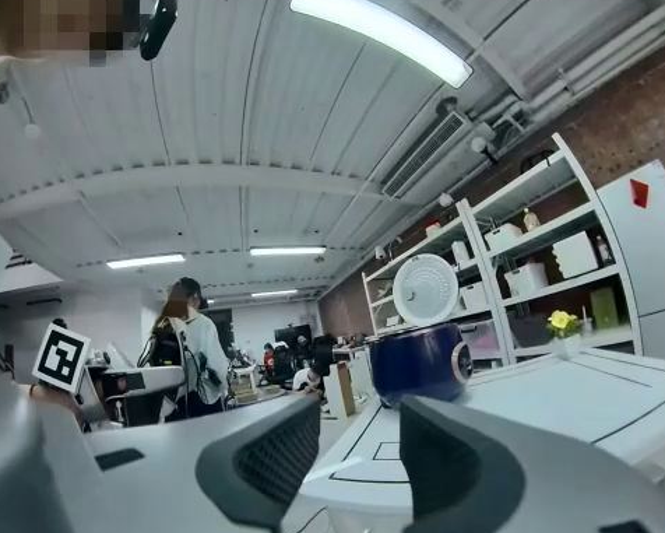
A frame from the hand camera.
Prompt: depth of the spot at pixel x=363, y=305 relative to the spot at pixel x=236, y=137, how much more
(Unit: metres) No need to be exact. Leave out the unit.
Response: 2.8

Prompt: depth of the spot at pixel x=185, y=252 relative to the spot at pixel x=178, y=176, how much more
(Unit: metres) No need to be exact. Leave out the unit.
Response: 1.5

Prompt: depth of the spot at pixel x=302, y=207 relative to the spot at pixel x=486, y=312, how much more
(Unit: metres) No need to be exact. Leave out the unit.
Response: 1.4

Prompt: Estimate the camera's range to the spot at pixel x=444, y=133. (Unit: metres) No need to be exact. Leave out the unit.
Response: 1.7

